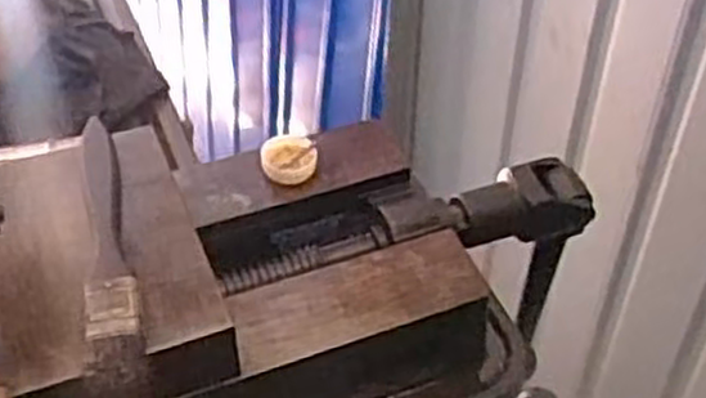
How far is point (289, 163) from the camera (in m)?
0.557
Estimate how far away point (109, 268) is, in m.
0.448
